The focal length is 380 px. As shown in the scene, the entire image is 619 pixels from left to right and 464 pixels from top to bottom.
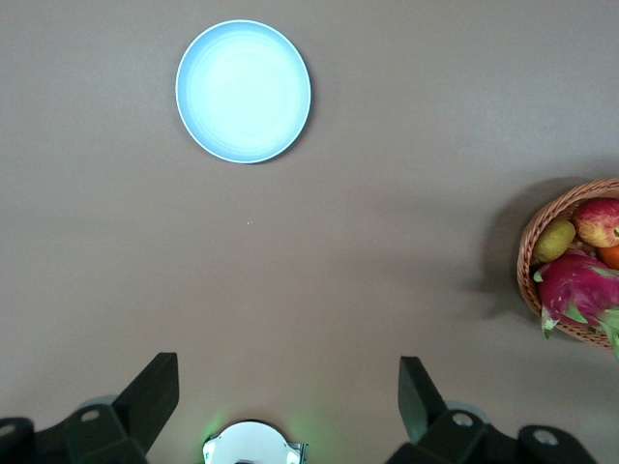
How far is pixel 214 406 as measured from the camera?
27.86 inches

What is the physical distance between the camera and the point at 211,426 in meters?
0.72

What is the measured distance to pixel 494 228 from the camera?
2.016ft

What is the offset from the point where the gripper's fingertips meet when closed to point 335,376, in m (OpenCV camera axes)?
(0.052, 0.196, 0.524)

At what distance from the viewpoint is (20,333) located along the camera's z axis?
0.67 m

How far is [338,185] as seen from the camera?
59.8 centimetres

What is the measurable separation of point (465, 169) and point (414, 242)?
0.14m

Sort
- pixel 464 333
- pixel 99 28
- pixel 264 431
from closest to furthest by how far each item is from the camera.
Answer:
1. pixel 99 28
2. pixel 464 333
3. pixel 264 431

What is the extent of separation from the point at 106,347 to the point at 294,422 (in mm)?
376

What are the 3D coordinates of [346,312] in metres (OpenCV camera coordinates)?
(0.060, 0.133, 0.655)

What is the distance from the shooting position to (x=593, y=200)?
554mm

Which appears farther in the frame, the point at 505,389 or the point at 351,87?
the point at 505,389

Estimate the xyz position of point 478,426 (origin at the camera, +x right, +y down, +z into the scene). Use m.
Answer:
(0.045, 0.052, 0.102)

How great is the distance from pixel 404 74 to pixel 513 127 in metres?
0.19

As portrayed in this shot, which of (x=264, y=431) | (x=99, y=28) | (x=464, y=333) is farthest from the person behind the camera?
(x=264, y=431)

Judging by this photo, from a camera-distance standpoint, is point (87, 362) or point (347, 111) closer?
point (347, 111)

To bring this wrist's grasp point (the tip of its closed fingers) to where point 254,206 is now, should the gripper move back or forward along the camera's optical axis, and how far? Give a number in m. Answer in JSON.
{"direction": "forward", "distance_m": 0.444}

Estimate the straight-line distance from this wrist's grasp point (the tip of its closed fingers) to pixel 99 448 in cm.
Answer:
8.9

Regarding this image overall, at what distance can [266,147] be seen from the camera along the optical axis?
573mm

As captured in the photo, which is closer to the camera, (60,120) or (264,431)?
(60,120)

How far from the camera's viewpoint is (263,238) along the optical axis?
2.040ft

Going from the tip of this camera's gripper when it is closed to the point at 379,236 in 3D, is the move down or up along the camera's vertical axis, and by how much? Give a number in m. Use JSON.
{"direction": "up", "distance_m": 0.062}

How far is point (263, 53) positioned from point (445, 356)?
0.59m

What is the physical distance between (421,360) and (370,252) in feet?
0.74

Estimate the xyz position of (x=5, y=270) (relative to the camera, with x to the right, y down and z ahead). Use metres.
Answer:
(-0.529, 0.058, 0.640)

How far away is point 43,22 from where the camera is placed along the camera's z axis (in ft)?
1.77

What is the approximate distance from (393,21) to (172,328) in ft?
2.01
